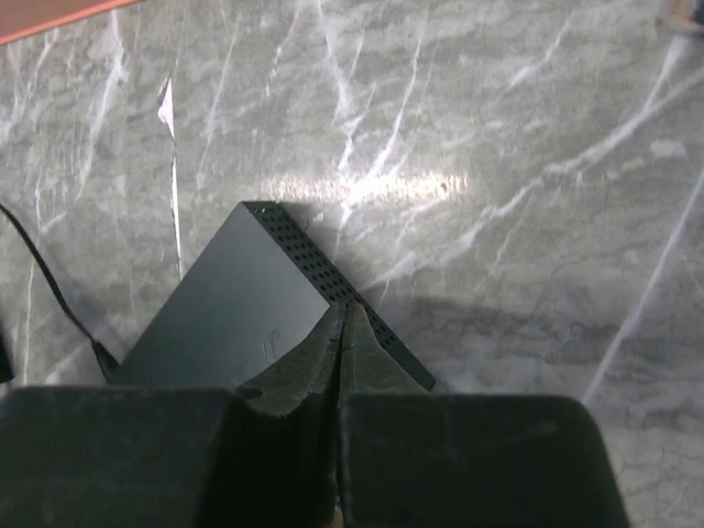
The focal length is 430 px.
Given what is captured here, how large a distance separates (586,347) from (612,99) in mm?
80

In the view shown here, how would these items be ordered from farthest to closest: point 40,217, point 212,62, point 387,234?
point 40,217
point 212,62
point 387,234

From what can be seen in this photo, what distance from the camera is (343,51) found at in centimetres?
16.6

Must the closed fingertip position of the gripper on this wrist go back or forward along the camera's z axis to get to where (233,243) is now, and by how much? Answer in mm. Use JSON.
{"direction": "forward", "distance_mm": 19}

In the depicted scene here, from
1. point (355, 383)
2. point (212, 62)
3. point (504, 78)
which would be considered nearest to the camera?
point (355, 383)

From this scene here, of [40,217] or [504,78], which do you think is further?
[40,217]

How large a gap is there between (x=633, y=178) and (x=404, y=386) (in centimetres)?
10.6

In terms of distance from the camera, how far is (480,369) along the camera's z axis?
0.160 m

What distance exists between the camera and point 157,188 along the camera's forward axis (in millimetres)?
213

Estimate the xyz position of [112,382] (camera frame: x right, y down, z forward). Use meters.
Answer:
(-0.120, 0.058, 0.207)

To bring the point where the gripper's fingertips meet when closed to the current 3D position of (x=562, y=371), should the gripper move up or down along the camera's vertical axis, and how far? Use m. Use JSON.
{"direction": "down", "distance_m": 0.020}

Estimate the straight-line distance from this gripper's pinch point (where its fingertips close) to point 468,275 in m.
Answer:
0.047

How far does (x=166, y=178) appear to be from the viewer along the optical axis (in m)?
0.210

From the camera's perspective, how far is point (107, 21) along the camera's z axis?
21.3 centimetres

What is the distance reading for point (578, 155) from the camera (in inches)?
5.49

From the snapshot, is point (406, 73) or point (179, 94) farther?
point (179, 94)

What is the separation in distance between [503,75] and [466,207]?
4.6 centimetres

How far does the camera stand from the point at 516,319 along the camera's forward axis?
153 millimetres

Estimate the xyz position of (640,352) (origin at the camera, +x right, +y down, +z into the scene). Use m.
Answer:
(0.091, 0.030, 0.139)

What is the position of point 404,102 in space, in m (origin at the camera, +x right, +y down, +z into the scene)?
(0.016, -0.059, 0.160)

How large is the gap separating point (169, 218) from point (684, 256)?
210 millimetres

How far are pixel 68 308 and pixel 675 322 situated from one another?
295mm

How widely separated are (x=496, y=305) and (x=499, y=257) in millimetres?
17

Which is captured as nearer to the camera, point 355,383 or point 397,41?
point 355,383

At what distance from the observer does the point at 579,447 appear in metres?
0.032

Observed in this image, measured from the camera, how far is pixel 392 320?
6.77 inches

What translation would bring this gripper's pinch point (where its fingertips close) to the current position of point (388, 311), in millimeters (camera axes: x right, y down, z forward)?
(17, 1, 23)
